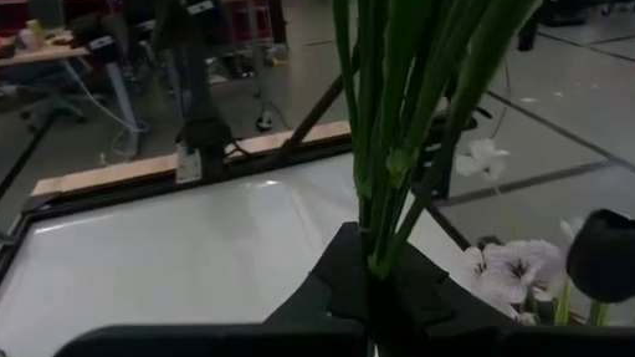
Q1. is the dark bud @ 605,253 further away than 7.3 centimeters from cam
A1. Yep.

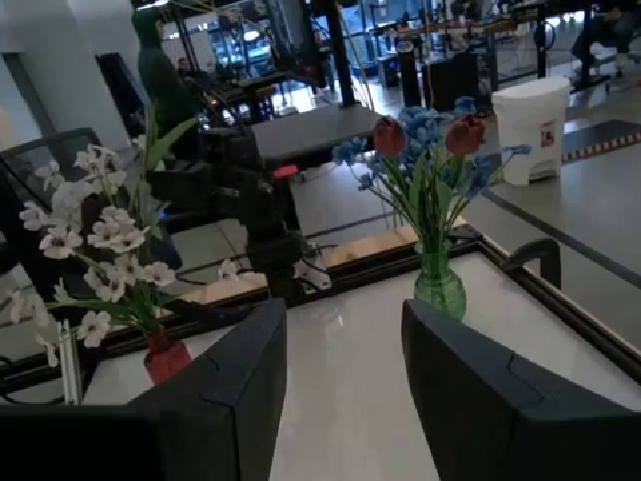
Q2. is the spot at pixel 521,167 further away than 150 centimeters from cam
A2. Yep.

